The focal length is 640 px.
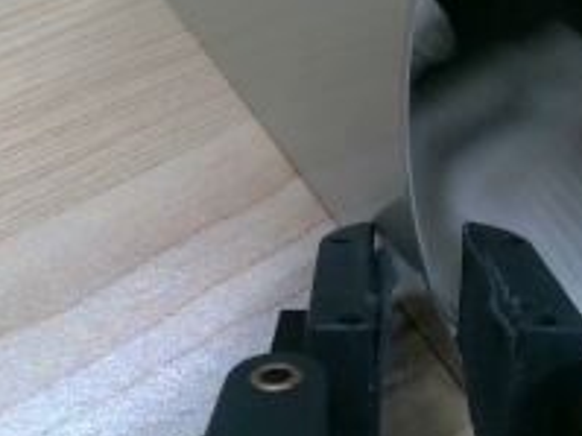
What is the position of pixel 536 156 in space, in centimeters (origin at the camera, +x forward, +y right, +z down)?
(11.9, 4.8, -1.2)

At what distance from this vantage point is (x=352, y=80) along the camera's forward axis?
0.083 m

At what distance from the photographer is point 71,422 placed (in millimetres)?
104

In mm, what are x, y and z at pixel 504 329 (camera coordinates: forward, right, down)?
(71, 25, 13)

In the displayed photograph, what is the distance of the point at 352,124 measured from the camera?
88 mm

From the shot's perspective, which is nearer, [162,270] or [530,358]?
[530,358]

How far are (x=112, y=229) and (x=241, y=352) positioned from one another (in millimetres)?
36

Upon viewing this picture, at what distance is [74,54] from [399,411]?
10.7 centimetres

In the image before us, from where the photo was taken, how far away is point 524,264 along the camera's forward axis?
0.263 feet

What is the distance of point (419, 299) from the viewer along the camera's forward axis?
0.097 metres

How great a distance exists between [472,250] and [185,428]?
0.054m

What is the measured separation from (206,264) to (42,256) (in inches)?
1.18

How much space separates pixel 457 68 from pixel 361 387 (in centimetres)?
8.7

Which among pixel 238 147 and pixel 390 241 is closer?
pixel 390 241

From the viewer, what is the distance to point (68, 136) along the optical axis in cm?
13.7

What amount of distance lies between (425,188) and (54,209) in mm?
71

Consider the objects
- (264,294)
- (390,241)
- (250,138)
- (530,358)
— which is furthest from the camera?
(250,138)

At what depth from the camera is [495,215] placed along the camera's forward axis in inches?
4.30

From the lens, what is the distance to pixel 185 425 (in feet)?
0.338

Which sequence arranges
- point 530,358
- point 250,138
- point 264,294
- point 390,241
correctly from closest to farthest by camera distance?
point 530,358 → point 390,241 → point 264,294 → point 250,138

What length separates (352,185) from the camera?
0.317 feet

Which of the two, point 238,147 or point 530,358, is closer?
point 530,358

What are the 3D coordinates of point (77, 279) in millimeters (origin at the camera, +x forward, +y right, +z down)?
(118, -38, 11)
